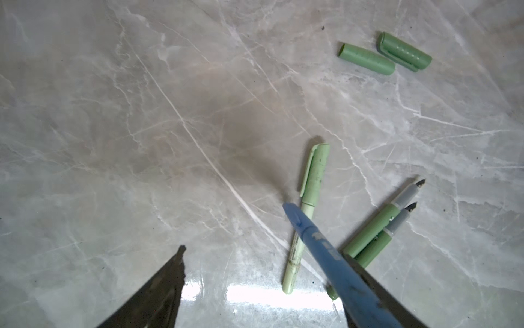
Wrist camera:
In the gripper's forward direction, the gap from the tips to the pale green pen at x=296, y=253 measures 5.8 cm.
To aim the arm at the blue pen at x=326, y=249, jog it 3.6 cm to the right and 0.5 cm up.
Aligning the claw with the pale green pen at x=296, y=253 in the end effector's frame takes 3.5 cm to the right and 6.2 cm down.
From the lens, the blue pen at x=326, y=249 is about 9.7 cm away.
